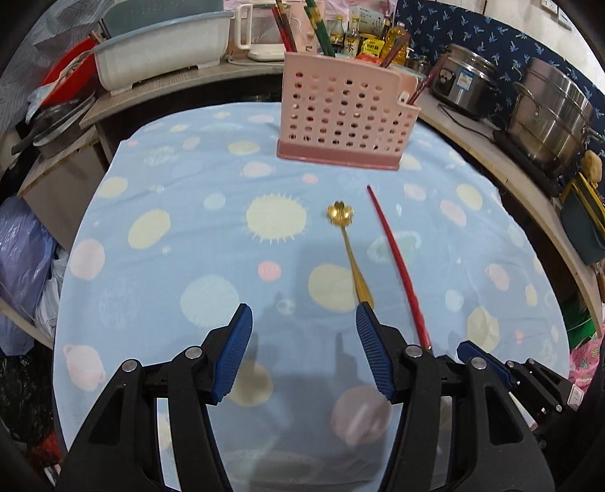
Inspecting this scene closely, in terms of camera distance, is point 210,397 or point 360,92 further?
point 360,92

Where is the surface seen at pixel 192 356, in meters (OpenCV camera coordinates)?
(-0.040, 0.040, 0.071)

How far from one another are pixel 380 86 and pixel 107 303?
1.194 feet

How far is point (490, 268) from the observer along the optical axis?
0.224 m

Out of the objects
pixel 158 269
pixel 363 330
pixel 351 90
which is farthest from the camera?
pixel 351 90

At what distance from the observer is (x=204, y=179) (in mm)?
257

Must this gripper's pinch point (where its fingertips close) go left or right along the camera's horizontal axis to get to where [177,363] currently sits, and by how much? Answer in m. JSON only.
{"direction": "left", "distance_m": 0.044}

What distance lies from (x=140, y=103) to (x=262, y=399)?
60.3 centimetres

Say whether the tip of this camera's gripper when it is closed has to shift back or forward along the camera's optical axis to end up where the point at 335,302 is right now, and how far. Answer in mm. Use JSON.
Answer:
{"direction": "forward", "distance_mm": 53}

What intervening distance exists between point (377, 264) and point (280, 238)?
9.5cm

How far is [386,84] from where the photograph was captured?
212 millimetres

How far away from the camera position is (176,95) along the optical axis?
43.7cm

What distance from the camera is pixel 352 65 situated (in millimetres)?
194

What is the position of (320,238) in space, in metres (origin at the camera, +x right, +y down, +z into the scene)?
(0.016, -0.007, 0.221)

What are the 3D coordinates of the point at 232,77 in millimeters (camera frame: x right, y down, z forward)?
(-174, -414, 443)

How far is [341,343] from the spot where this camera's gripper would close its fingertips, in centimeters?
5.8

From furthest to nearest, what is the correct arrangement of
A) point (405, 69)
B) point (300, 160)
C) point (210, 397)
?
point (405, 69) → point (300, 160) → point (210, 397)

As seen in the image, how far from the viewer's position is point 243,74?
452 millimetres

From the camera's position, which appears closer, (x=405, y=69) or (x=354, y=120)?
(x=354, y=120)

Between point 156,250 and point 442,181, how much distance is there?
1.329 ft

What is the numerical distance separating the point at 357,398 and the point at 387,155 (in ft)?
0.987

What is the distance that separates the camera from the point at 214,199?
23.8cm

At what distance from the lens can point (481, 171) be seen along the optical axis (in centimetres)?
40.8

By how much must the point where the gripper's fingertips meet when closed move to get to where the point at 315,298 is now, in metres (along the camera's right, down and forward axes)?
(0.010, 0.007, 0.054)

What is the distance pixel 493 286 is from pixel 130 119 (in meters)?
0.798

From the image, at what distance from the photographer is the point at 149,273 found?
17.6 centimetres
